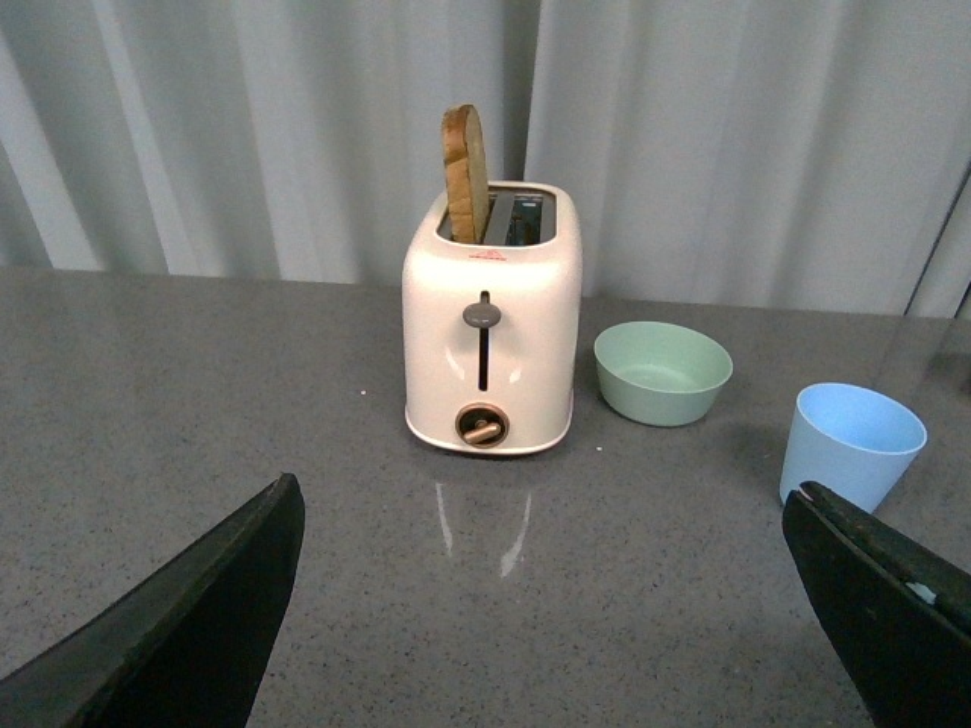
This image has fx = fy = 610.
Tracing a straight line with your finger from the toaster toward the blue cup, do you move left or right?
right
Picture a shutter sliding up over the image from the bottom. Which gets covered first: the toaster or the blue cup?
the blue cup
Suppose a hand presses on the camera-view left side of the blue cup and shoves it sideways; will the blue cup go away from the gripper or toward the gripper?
away from the gripper
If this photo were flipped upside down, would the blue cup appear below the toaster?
no
